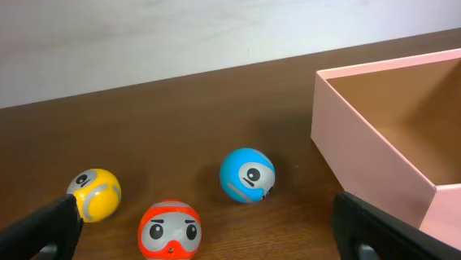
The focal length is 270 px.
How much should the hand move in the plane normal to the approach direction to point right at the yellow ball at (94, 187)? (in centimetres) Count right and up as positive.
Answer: -11.9, -11.9
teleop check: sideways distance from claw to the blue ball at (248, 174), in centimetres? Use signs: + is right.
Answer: 4.0
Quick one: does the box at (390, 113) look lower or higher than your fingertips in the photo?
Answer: Higher
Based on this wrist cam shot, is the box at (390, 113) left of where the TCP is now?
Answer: No
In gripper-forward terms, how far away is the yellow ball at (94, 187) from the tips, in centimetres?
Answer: 14.3
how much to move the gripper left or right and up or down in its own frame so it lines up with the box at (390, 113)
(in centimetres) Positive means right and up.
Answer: 24.6, -8.3
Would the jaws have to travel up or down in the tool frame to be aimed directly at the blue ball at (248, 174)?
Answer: down
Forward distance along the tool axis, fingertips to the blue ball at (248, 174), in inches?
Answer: 5.5
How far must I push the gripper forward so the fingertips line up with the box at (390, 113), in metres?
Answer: 0.248
